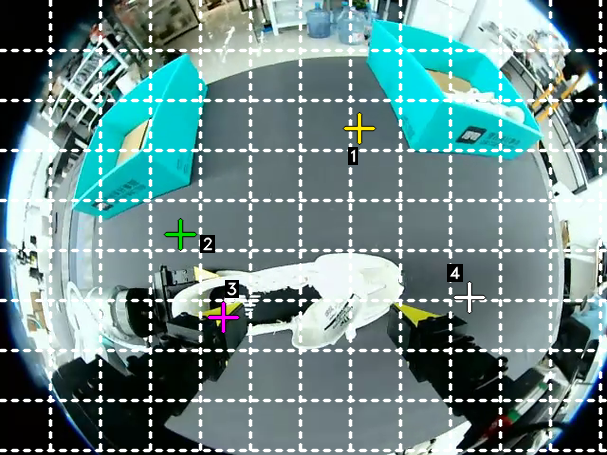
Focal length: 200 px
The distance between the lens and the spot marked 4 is 273 mm.
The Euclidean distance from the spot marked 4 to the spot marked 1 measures 370 mm.
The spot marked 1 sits 324 mm from the camera.
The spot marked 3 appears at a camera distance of 81 mm.
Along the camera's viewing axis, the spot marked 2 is 301 mm out.
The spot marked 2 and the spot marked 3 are 304 mm apart.
